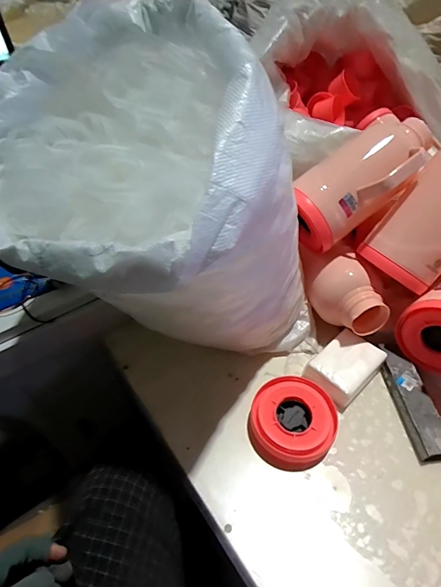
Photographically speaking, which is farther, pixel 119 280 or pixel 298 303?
pixel 298 303

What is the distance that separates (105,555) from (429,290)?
61.5 centimetres

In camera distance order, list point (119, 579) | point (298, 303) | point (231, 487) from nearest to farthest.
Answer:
point (119, 579)
point (231, 487)
point (298, 303)

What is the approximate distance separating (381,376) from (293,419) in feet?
0.64

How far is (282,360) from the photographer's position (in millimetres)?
655

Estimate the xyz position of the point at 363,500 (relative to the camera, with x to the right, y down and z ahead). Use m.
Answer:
(0.202, 0.293, 0.500)

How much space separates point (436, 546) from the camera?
18.30 inches

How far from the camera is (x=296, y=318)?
0.65 metres

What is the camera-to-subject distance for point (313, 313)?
0.67 metres

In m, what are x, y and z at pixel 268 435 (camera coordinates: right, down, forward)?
(0.071, 0.210, 0.523)

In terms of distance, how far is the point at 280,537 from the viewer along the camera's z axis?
47.2 centimetres

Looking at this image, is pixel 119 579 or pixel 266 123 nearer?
pixel 266 123

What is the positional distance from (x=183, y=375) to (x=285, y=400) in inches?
7.34

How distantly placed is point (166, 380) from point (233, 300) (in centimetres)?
26.9

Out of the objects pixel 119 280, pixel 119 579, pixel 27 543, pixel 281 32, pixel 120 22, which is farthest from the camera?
pixel 281 32

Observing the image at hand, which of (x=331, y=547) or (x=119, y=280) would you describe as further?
(x=331, y=547)

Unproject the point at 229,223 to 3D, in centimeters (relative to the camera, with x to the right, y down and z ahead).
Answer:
(0.8, -5.9, 29.8)

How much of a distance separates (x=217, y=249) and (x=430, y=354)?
0.49 metres

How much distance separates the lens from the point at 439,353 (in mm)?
592

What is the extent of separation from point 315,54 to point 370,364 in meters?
0.96

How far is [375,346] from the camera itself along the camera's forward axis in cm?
62.2

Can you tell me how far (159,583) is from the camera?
1.434 feet

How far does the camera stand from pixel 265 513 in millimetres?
494
